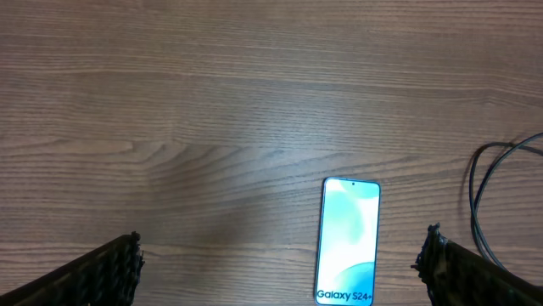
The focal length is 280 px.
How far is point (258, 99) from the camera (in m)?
0.358
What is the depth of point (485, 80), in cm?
39.5
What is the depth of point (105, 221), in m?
0.326
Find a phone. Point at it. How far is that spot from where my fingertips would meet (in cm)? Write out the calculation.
Where the fingertips would meet: at (269, 251), depth ≈ 9.5 cm
Phone: at (351, 195), depth ≈ 35.2 cm
Forward = object depth - fingertip depth = 35.2 - 9.5 = 25.7 cm
Right of the fingertips ≈ 10.2 cm
Down from the fingertips ≈ 2.0 cm
Total distance = sqrt(forward^2 + right^2 + down^2) = sqrt(25.7^2 + 10.2^2 + 2.0^2) = 27.7 cm
